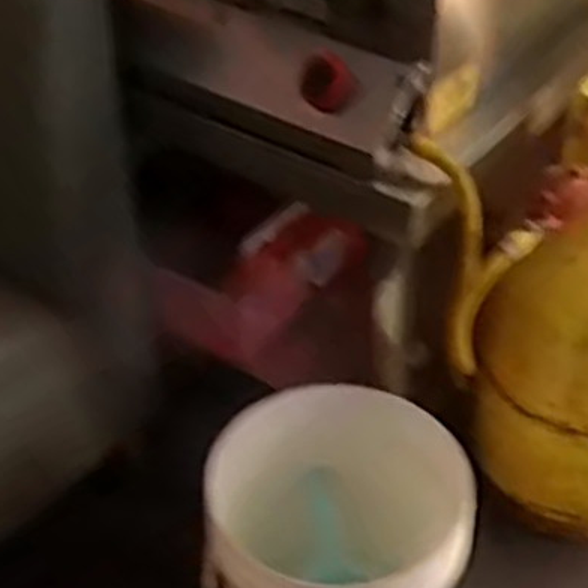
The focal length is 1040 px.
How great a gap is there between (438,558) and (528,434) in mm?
336

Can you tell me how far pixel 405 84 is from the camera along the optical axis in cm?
109.2

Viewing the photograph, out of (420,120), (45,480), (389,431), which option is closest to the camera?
(420,120)

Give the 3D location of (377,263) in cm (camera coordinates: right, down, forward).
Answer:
(12.7, -4.6, 158.1)

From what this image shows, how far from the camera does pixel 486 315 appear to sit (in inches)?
52.18

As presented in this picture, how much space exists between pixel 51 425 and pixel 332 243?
1.583 feet

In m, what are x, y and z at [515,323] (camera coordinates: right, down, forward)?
(0.282, 0.037, 1.313)

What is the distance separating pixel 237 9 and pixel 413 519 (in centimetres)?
69.1

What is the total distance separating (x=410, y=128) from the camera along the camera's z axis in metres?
1.138

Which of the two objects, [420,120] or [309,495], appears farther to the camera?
[309,495]

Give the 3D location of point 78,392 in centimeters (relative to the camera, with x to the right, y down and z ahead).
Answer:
(-28.1, 12.9, 136.0)

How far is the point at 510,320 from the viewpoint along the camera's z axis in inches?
51.79

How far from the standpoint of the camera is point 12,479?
140.9cm

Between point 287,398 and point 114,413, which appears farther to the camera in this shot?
point 114,413

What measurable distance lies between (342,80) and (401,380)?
0.467m

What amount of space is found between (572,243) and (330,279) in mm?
412

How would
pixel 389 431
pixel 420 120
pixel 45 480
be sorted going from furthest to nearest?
pixel 45 480
pixel 389 431
pixel 420 120

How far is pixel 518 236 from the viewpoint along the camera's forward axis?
43.70 inches

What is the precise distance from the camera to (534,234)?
111.5 cm

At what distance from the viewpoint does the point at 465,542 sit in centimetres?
113.6

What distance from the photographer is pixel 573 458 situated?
1.362 metres

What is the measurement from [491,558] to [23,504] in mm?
766

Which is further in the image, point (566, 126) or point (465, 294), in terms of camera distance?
point (566, 126)
